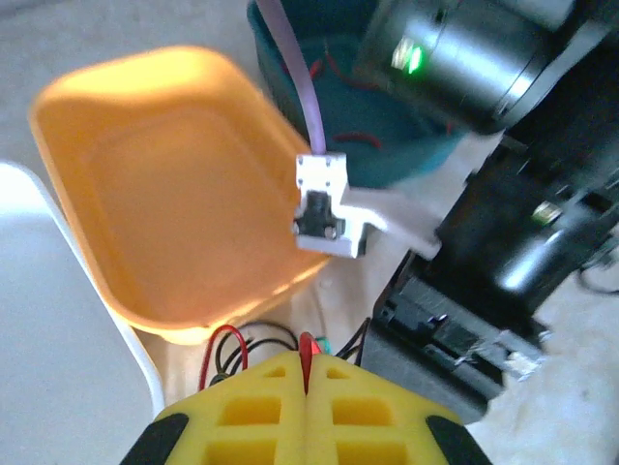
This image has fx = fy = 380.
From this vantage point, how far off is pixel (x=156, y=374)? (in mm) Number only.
191
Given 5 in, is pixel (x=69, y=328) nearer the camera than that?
no
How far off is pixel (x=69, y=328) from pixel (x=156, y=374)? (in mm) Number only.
112
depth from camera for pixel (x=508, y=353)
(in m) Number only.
0.147
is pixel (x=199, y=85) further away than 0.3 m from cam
yes
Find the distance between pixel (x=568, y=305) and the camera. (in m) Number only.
0.302
